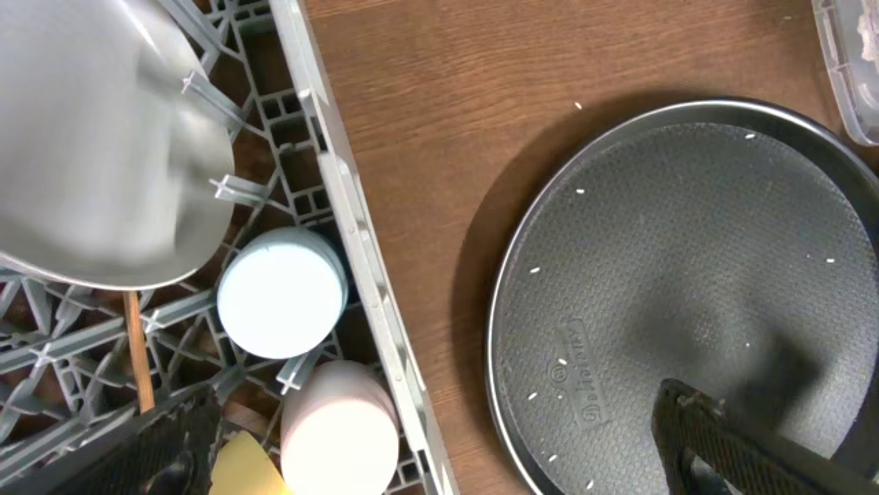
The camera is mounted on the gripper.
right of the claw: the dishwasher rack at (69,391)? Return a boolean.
False
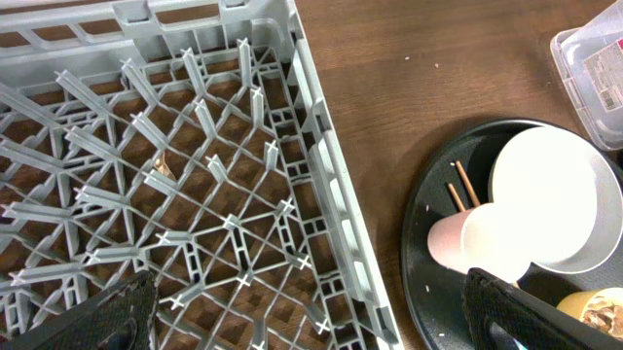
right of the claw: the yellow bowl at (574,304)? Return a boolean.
True
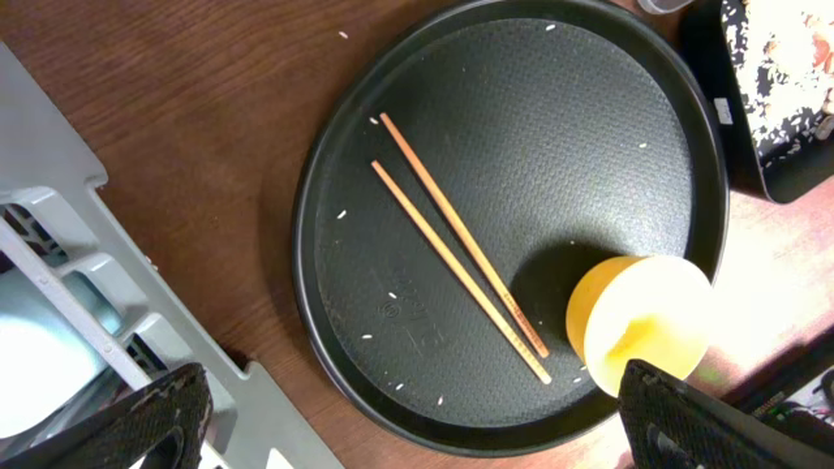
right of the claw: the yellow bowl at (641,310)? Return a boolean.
True
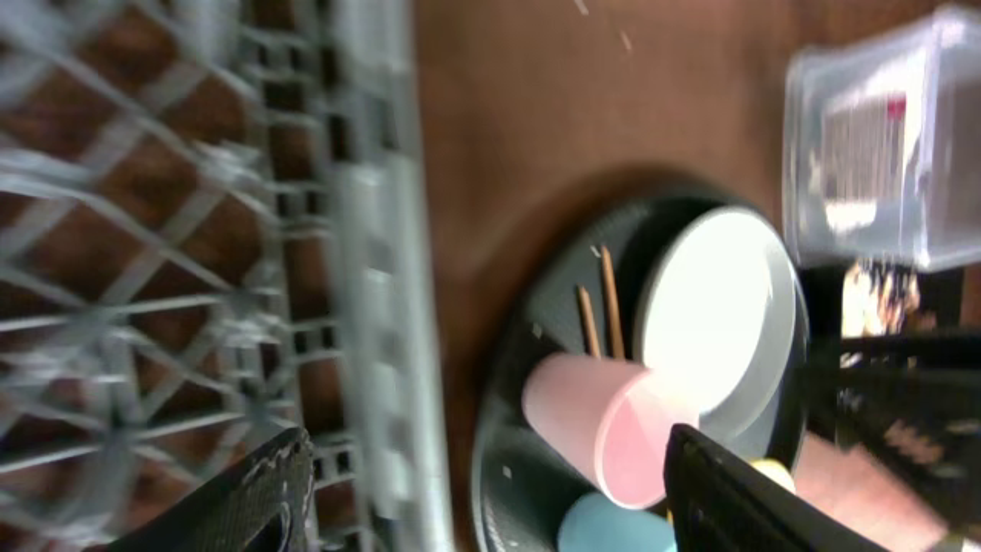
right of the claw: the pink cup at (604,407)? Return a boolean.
True
